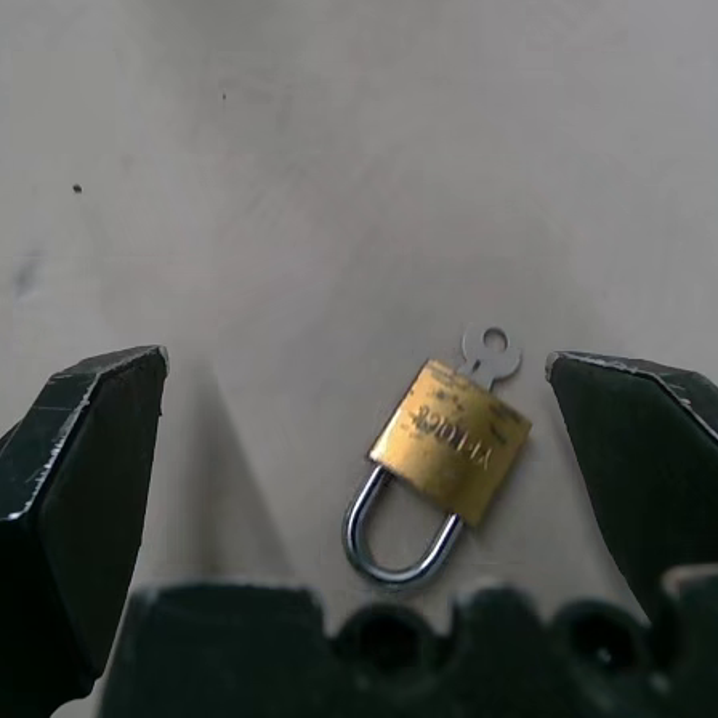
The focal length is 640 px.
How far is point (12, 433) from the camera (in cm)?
6.9
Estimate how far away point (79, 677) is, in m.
0.067
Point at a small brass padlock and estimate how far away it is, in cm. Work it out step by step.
Position in the image: (451, 438)
Edges: (371, 578), (508, 342)
Apparent size = sqrt((508 - 371)**2 + (578 - 342)**2) = 273 px
Physical size ~ 5.1 cm
Distance = focal length * physical size / apparent size = 640 * 5.1 / 273 = 12.0 cm
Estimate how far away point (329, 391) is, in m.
0.119
